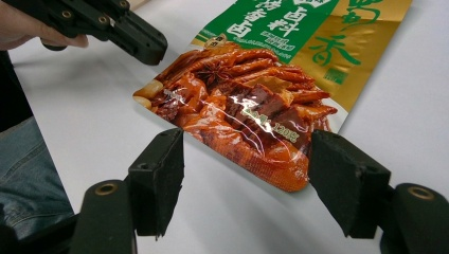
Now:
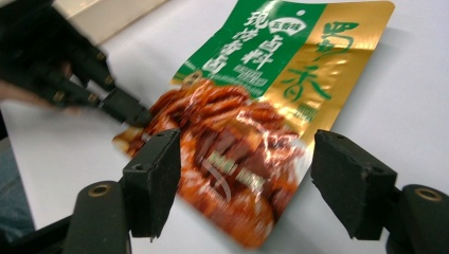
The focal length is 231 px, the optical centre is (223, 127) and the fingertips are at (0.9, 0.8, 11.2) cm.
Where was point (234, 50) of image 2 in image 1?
[258, 17]
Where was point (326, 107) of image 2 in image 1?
[356, 71]
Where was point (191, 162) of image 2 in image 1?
[221, 116]
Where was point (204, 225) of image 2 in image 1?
[239, 171]
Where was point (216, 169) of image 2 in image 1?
[249, 123]
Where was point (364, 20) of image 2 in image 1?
out of view
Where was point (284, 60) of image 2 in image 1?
[310, 29]
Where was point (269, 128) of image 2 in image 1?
[301, 88]
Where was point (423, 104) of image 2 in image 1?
out of view
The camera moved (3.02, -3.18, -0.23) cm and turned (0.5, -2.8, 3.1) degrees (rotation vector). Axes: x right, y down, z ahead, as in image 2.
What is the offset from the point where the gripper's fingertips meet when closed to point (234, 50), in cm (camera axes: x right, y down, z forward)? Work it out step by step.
Same point in image 1: (258, 17)
Lens distortion: small
Corrected for the turn = (258, 17) rotated by (-0.5, 2.8, -3.1) degrees = (263, 17)
Disparity in y = 17 - 50 = -33 px
Pixels from centre = 17 - 127 = -110 px
Depth = (focal length · move down - pixels from centre · move ahead) / disparity = (231 · (-3.18) - (-110) · (-0.23)) / (-33) = (-734.58 - 25.3) / (-33) = -759.88 / (-33) = 23.0 cm
Right of the camera = (x - centre x) · depth / focal length = (234 - 223) · 23.0 / 231 = 1.1 cm
Down from the camera = (y - centre y) · depth / focal length = (50 - 127) · 23.0 / 231 = -7.7 cm
Offset = (right, down, depth) - fingertips = (1.1, -7.7, 23.0) - (0.9, 0.8, 11.2) = (0.2, -8.5, 11.8) cm
If I closed now, would that point be between the fingertips? no
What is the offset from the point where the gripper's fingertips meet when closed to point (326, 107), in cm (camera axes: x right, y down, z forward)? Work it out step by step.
Same point in image 1: (356, 71)
Lens distortion: small
Corrected for the turn = (356, 71) rotated by (-0.5, 2.8, -3.1) degrees = (368, 64)
Disparity in y = 64 - 107 = -43 px
Pixels from centre = 64 - 127 = -63 px
Depth = (focal length · move down - pixels from centre · move ahead) / disparity = (231 · (-3.18) - (-63) · (-0.23)) / (-43) = (-734.58 - 14.49) / (-43) = -749.07 / (-43) = 17.4 cm
Right of the camera = (x - centre x) · depth / focal length = (326 - 223) · 17.4 / 231 = 7.8 cm
Down from the camera = (y - centre y) · depth / focal length = (107 - 127) · 17.4 / 231 = -1.5 cm
Offset = (right, down, depth) - fingertips = (7.8, -1.5, 17.4) - (0.9, 0.8, 11.2) = (6.9, -2.3, 6.2) cm
If I closed now, would that point be between the fingertips? no
